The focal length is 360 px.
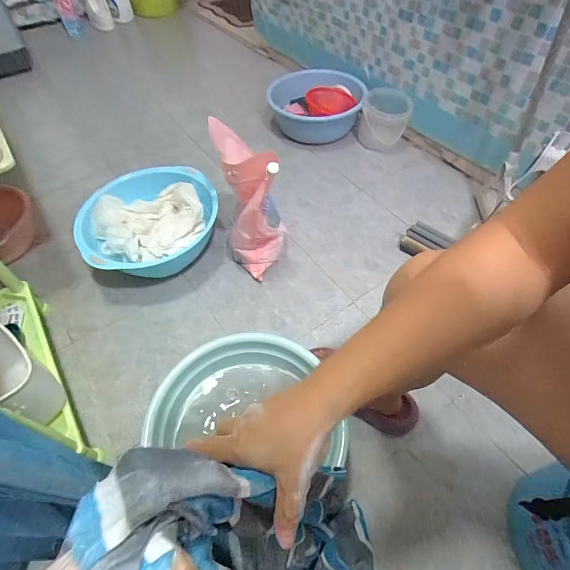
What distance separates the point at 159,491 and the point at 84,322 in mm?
799

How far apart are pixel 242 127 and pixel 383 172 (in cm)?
52.2

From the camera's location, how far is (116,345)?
2.767 feet

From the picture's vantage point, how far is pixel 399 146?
1.228 metres

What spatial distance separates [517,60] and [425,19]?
0.294 metres

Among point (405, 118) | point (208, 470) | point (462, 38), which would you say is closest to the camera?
point (208, 470)

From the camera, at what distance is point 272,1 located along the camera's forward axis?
1.593 m

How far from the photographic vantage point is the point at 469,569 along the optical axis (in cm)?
57.8

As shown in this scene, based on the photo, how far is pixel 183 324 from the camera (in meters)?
0.867

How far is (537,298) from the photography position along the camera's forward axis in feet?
0.925

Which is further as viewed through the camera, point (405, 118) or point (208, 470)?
point (405, 118)

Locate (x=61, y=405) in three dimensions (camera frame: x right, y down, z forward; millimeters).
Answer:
(-406, 219, 655)

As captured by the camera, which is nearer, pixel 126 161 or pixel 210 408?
pixel 210 408

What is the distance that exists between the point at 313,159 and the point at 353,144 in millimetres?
146

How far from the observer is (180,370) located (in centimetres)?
66.9

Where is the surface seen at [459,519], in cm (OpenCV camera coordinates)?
(29.8, 40.0, 61.5)

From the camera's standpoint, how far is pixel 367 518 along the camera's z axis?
1.988 ft

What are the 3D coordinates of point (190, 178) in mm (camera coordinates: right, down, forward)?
(-265, -298, 1013)

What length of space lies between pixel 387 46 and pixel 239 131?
0.558 metres

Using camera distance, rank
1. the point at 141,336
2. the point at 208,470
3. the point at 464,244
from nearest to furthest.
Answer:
the point at 208,470, the point at 464,244, the point at 141,336

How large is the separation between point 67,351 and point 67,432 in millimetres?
255

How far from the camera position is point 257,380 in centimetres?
71.7
